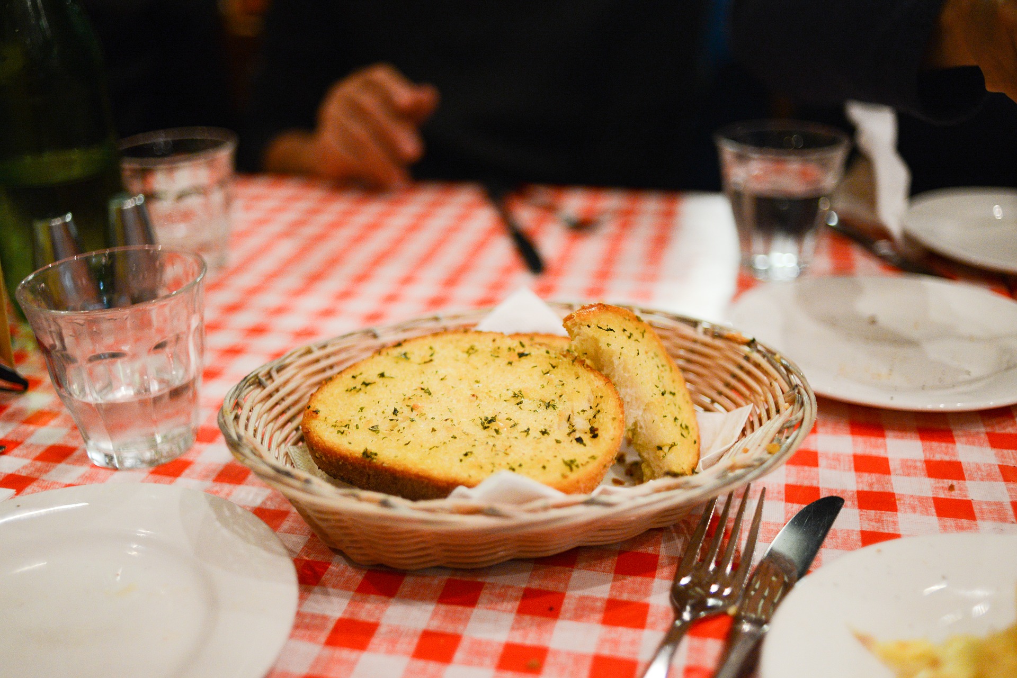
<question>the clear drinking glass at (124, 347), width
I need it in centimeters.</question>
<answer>Approximately 7.3 cm.</answer>
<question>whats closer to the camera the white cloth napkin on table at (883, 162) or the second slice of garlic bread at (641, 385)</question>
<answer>The second slice of garlic bread.</answer>
